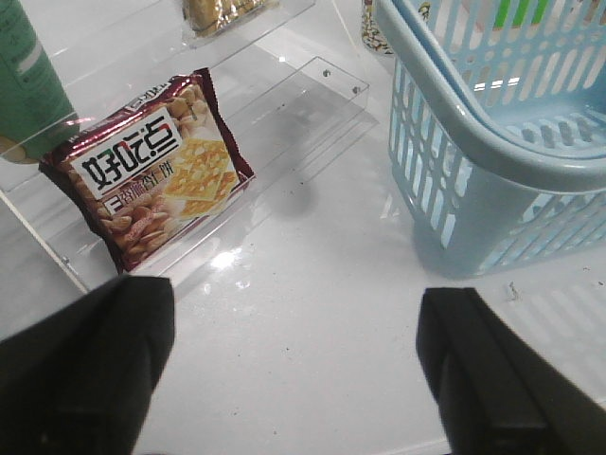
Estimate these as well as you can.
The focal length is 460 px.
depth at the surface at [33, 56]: 12.1 in.
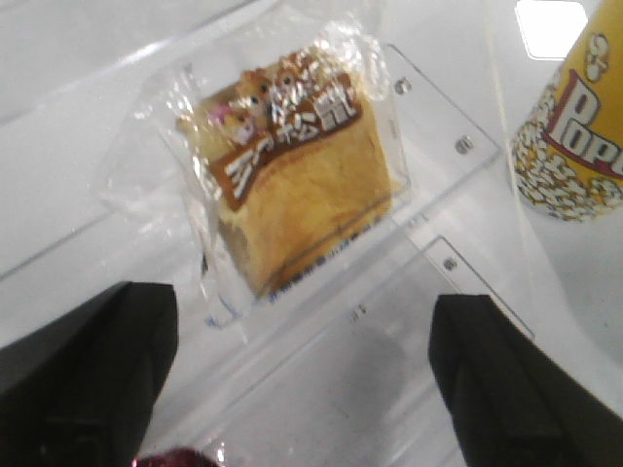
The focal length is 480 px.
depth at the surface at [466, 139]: 15.2 in.
